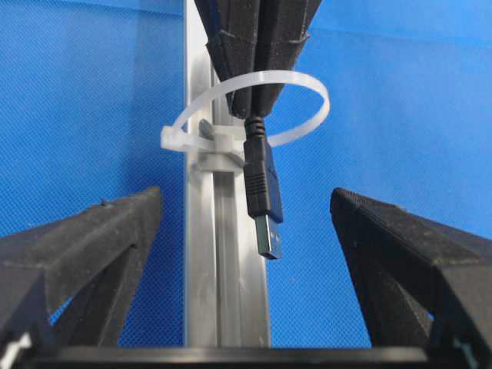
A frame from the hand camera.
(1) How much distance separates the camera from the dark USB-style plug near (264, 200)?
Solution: approximately 14.5 centimetres
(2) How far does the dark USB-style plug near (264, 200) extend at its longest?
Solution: approximately 4.7 centimetres
